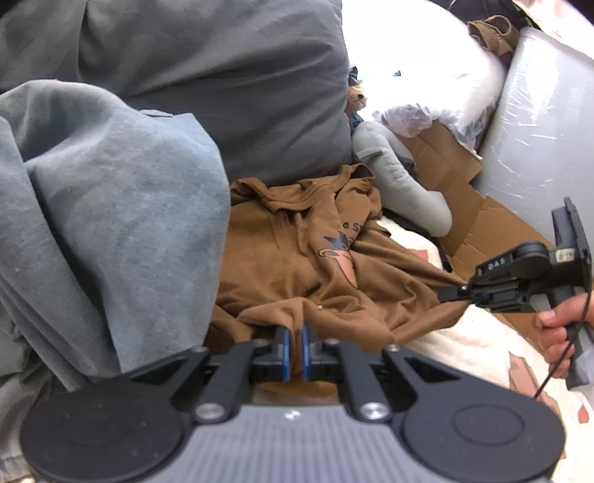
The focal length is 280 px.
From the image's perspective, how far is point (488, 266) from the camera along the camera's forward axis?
0.792ft

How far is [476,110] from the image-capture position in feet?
1.763

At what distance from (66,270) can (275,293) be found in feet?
0.762

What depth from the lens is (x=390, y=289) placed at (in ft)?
1.088

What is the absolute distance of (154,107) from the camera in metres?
0.304

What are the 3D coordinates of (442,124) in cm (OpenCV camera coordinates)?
(36.9, -30.1, 60.5)

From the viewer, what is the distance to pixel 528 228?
509 mm

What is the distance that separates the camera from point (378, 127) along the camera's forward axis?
23.25 inches

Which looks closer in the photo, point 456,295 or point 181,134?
point 181,134

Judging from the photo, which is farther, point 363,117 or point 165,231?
point 363,117

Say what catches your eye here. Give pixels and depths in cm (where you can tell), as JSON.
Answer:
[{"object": "grey-blue garment", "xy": [107, 208], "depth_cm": 11.6}, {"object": "white blanket", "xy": [458, 344], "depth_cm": 38.2}, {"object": "dark grey cushion", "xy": [220, 72], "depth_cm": 33.6}, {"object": "brown T-shirt", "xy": [314, 269], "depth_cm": 35.3}, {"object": "grey neck pillow", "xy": [401, 174], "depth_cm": 52.7}, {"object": "plastic-wrapped white block", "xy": [541, 129]}]

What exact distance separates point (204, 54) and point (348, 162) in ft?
1.145

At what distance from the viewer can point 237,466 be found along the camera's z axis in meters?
0.038

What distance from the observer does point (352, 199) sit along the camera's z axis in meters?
0.477

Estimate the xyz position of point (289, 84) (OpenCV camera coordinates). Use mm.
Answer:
(-11, -260, 415)

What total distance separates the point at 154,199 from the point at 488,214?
0.718 m

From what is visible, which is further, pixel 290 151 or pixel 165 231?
pixel 290 151

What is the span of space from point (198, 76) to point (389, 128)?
54.3 centimetres
